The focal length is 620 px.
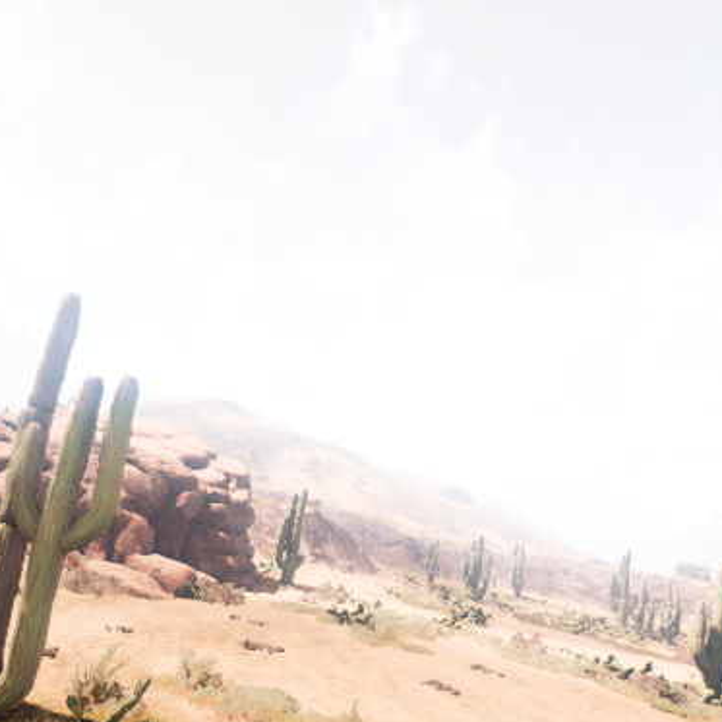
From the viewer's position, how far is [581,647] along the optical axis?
21.4 m

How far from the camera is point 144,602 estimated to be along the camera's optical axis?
11.6 m

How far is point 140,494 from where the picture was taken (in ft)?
52.2

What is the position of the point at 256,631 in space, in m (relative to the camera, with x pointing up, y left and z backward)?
(-5.16, 2.01, -11.15)

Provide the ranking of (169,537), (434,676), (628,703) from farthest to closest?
(169,537)
(628,703)
(434,676)

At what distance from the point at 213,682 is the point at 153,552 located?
32.9ft

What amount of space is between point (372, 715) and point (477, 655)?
24.9 feet

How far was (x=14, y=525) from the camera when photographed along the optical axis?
521 cm

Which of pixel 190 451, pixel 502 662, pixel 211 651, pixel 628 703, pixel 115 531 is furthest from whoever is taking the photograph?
pixel 190 451

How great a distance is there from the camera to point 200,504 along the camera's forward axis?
1743 cm

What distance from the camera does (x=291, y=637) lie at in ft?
37.3

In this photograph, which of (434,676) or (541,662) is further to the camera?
(541,662)

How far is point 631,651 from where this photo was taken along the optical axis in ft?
76.2

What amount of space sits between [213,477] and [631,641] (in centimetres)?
2043

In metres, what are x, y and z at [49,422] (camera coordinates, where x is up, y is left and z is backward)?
(-0.64, 3.07, -5.70)

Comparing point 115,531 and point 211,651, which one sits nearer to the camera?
point 211,651

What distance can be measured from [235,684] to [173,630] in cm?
305

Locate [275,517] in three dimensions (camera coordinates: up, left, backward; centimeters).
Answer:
(-901, 495, -3388)

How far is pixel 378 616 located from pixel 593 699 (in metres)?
6.63

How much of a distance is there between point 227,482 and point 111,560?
20.7 feet

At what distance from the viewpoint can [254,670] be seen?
815 cm

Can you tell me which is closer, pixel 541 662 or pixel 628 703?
pixel 628 703

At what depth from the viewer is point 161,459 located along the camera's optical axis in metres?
17.5
